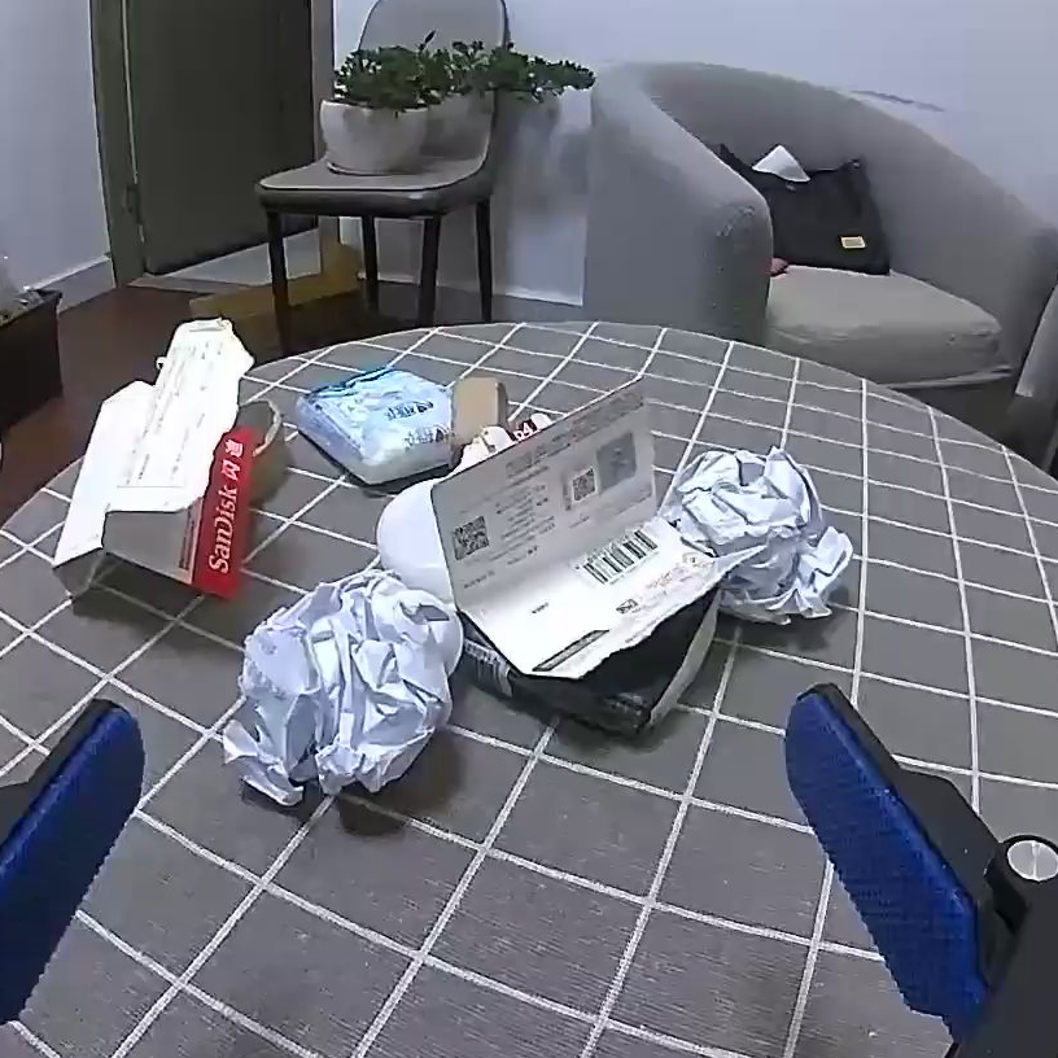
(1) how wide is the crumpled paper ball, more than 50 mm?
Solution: yes
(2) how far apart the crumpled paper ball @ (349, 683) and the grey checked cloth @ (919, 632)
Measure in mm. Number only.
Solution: 190
